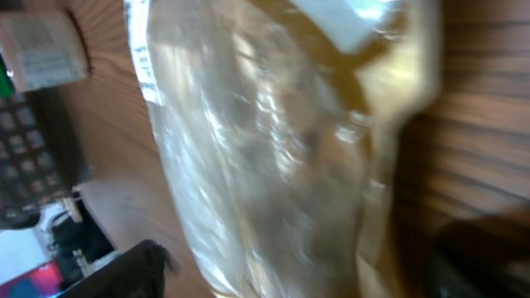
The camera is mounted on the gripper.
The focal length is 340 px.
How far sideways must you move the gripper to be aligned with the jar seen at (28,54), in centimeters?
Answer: 22.7 to the left
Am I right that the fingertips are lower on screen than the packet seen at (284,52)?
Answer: yes
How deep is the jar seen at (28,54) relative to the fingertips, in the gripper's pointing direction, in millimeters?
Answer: 205
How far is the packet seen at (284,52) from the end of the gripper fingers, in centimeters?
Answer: 5.9
